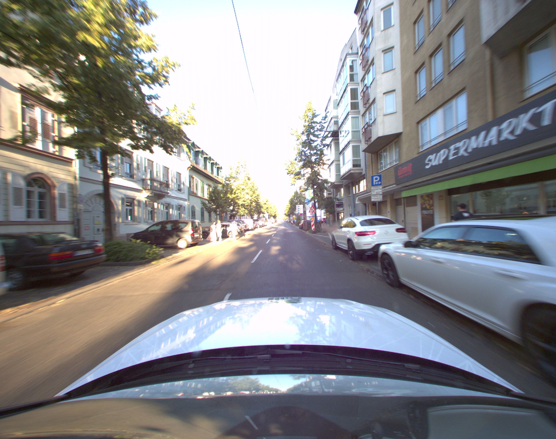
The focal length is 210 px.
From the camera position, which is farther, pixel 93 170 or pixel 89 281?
pixel 93 170

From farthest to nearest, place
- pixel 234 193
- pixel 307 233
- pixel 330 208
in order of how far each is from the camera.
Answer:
pixel 234 193
pixel 330 208
pixel 307 233

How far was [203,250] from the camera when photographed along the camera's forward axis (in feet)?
40.2

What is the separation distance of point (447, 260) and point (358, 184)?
815 inches

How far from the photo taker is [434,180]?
29.5ft

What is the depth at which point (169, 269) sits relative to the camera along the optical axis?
7234 mm

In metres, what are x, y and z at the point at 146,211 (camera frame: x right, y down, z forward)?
(-12.00, -0.61, 18.43)

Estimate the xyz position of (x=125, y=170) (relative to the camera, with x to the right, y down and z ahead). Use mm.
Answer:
(-12357, -3698, 16416)

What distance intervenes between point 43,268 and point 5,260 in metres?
1.41

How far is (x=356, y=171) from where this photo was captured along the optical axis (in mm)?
19611

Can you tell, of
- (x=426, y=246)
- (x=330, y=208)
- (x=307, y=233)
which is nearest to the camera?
(x=426, y=246)

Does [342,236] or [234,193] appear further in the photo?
[234,193]

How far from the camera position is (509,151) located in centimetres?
581

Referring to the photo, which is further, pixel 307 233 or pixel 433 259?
pixel 307 233

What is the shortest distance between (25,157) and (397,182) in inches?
733

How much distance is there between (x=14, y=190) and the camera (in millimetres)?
9419

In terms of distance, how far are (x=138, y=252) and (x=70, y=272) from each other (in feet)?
9.60

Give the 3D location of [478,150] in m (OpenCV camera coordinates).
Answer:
(6.24, -2.11, 6.59)

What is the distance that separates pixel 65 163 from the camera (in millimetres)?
11672

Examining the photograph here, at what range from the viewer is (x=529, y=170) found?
5489mm

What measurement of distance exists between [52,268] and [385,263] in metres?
8.25

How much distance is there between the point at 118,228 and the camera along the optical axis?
15284 millimetres

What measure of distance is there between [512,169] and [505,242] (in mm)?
5552
